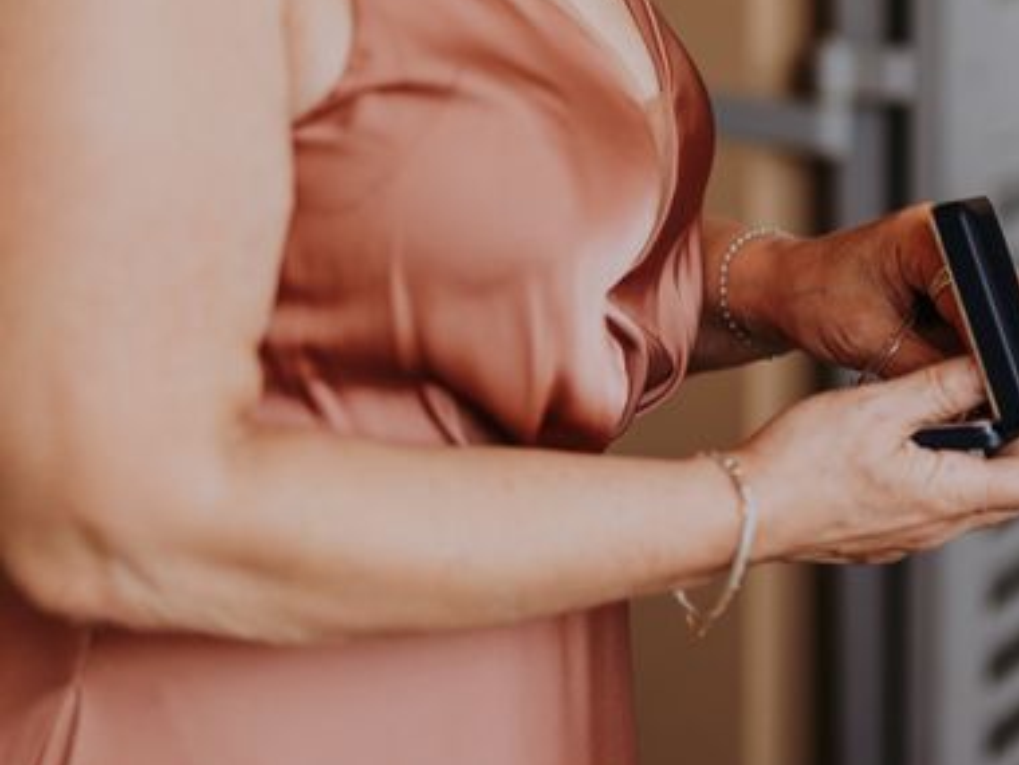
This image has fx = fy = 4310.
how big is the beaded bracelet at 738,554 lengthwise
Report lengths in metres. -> Roughly 0.075m at its longest.
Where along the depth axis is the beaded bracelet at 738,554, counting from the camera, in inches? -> It's roughly 66.8in from the lens.
